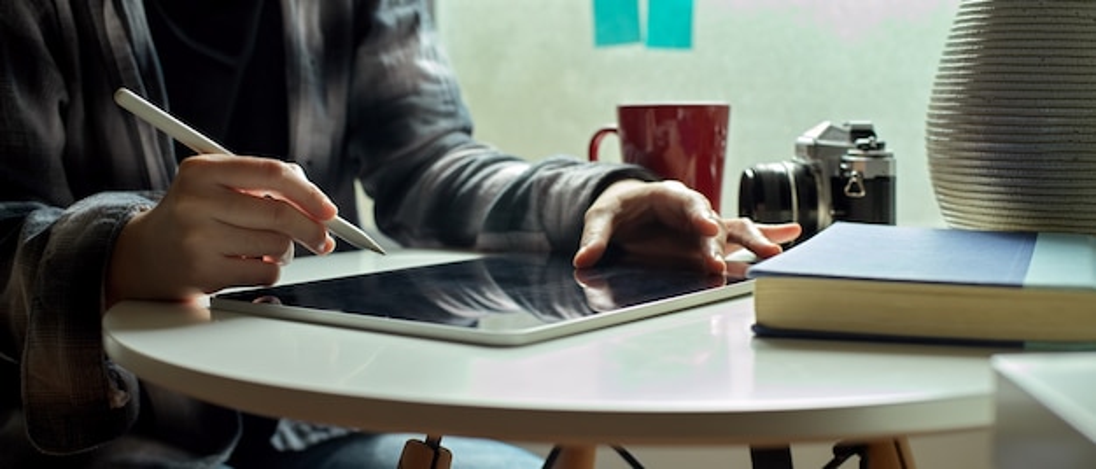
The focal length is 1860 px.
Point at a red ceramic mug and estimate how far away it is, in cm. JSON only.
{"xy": [674, 142], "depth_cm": 128.9}
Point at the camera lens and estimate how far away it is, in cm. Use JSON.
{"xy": [781, 195], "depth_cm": 122.5}
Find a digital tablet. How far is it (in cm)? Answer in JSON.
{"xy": [489, 298], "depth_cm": 99.5}
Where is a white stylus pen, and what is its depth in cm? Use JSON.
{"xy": [212, 147], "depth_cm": 103.7}
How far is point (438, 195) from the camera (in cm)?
137.3
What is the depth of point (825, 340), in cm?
90.2
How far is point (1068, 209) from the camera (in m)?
1.095
